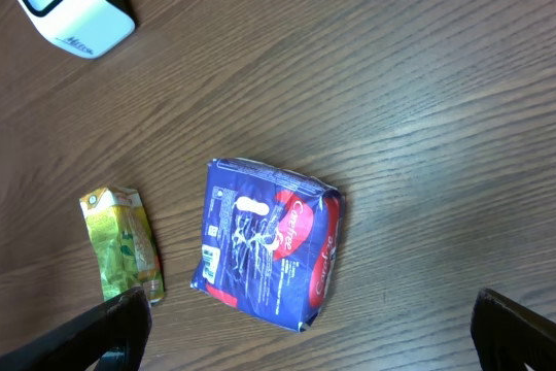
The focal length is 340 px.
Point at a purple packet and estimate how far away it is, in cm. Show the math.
Position in the image: (274, 210)
Edges: (247, 312), (281, 170)
Size in the image = √((281 − 247)² + (312 − 170)²) = 146 px
Actual size ≈ 12.5 cm
Distance = focal length × actual size ÷ size in the image = 340 × 12.5 ÷ 146 = 29.1 cm
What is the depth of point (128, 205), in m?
0.365
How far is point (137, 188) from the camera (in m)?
0.401
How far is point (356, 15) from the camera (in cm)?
30.6
